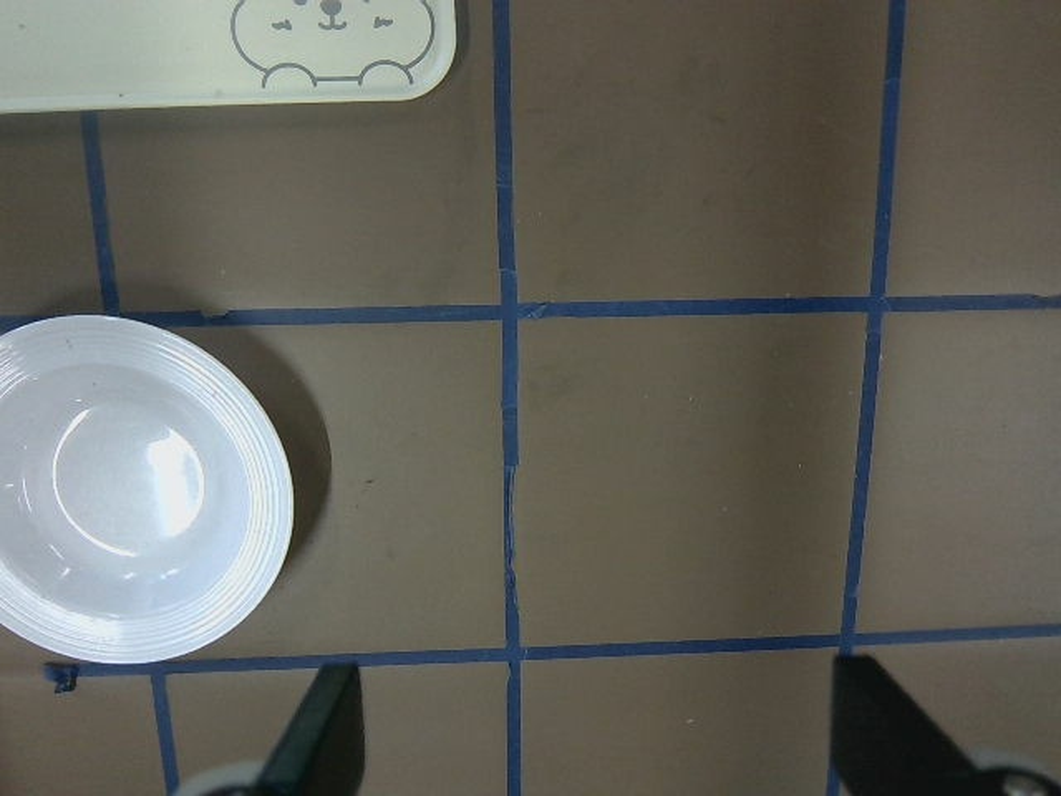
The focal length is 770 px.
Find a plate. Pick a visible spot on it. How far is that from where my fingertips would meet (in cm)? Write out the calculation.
Where the fingertips would meet: pixel (590, 675), depth ~ 16.0 cm
Plate: pixel (247, 499), depth ~ 48.0 cm
Ahead = object depth - fingertip depth = 48.0 - 16.0 = 32.0 cm
Right of the fingertips ~ -19.0 cm
Down from the fingertips ~ 0.6 cm
Total distance = sqrt(ahead**2 + right**2 + down**2) = sqrt(32.0**2 + (-19.0)**2 + 0.6**2) = 37.2 cm
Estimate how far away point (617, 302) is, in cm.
49.1
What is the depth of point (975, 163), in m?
0.482
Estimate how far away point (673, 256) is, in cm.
48.6
